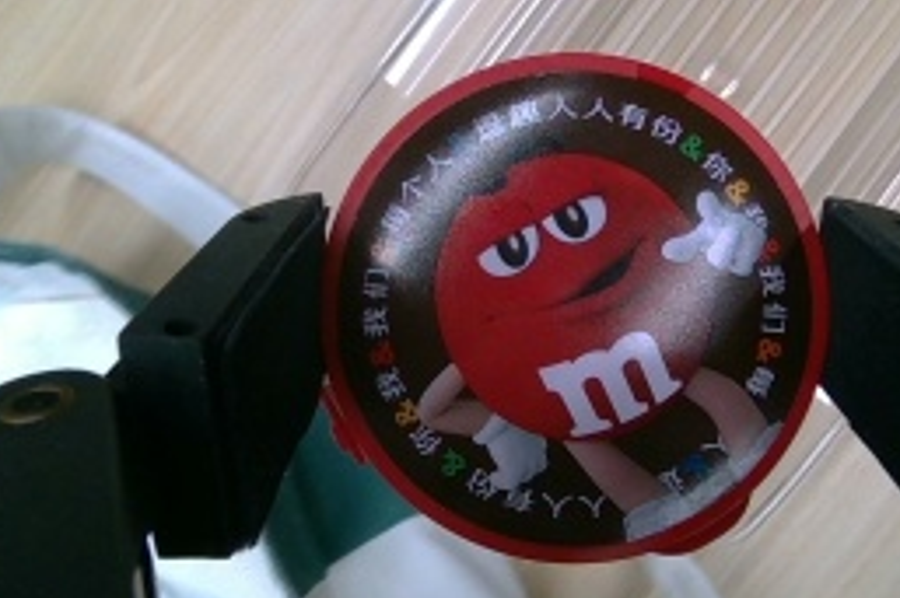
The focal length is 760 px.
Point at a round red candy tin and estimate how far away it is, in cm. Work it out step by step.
Pixel: (576, 267)
Opposite edges: (576, 54), (576, 557)
Apparent size = 557 - 54 = 503 px
Actual size ≈ 5.7 cm
Depth = focal length * actual size / apparent size = 760 * 5.7 / 503 = 8.6 cm
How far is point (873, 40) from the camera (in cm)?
28.1
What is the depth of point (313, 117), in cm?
29.5
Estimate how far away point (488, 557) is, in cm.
27.0
